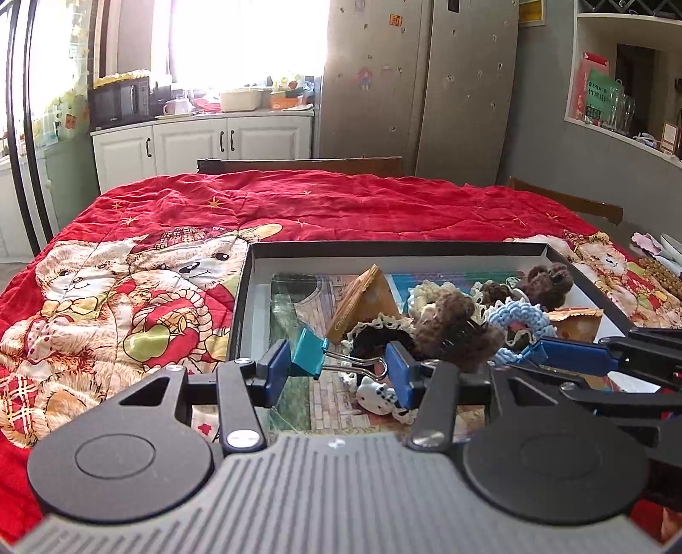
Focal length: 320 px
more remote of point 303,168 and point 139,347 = point 303,168
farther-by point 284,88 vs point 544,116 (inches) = 19.4
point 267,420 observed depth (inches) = 6.1
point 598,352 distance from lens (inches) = 5.1
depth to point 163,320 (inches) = 8.5
